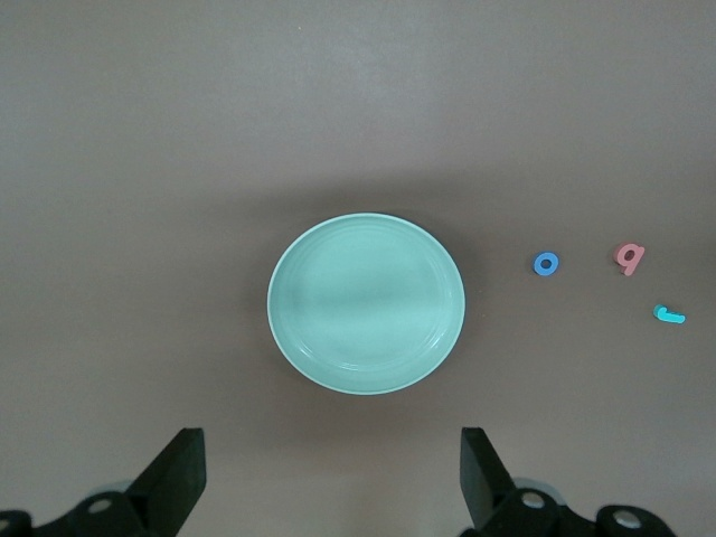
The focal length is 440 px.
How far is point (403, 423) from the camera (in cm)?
50.8
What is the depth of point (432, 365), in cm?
45.6
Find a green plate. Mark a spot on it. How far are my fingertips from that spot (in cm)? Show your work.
Where the fingertips would meet: pixel (334, 437), depth ≈ 16.4 cm
Green plate: pixel (366, 293), depth ≈ 45.2 cm
Ahead = object depth - fingertip depth = 45.2 - 16.4 = 28.8 cm
Right of the fingertips ≈ 1.5 cm
Down from the fingertips ≈ -4.1 cm
Total distance = sqrt(ahead^2 + right^2 + down^2) = sqrt(28.8^2 + 1.5^2 + (-4.1)^2) = 29.1 cm
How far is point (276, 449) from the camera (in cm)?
51.8
